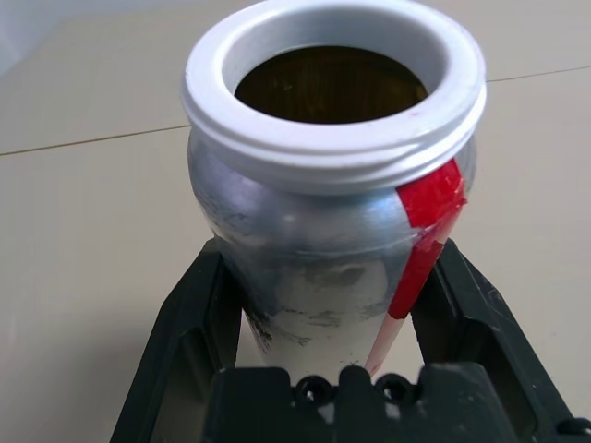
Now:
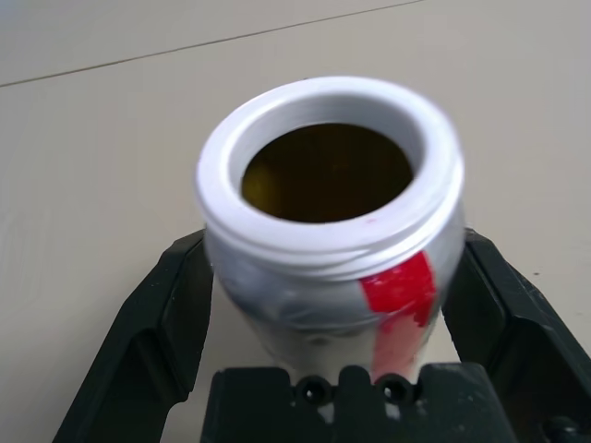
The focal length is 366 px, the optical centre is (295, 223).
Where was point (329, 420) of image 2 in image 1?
on the gripper
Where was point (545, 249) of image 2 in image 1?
[574, 305]
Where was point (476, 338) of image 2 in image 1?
on the gripper
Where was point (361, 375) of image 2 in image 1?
on the gripper
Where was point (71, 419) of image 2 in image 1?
on the gripper
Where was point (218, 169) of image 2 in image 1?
moved
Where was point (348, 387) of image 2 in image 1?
on the gripper
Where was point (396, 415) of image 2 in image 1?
on the gripper
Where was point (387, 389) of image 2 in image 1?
on the gripper
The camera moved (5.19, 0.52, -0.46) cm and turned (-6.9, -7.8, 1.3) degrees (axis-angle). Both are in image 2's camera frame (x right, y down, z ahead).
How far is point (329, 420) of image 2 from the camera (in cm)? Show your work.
Match in image 1: it moves with the camera, so can't triangulate
Estimated depth ≈ 5.5 cm
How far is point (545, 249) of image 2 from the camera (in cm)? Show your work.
Match in image 1: (574, 305)
Lens distortion: small
Without the rotation = (574, 305) rotated by (6.9, 7.8, -1.3) degrees = (657, 259)
Shift in x = 657 - 545 = 112 px
Pixels from centre = 657 - 295 = 362 px
Depth = (focal length · move right - pixels from centre · move ahead) / shift = (366 · 5.19 - 362 · (-0.46)) / 112 = (1899.54 - (-166.52)) / 112 = 2066.06 / 112 = 18.4 cm
